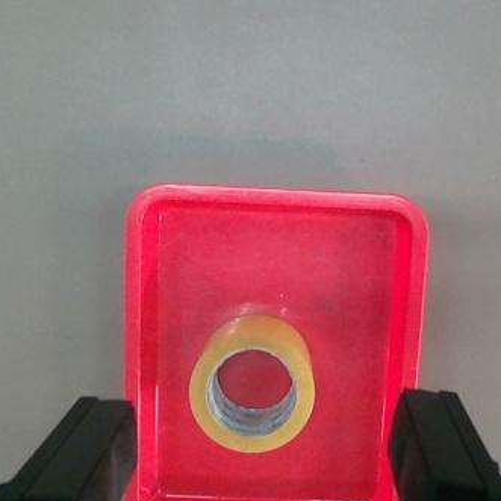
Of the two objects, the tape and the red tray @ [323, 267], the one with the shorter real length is the tape.
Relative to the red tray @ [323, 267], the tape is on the left in the image.
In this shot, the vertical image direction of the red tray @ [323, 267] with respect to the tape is up.
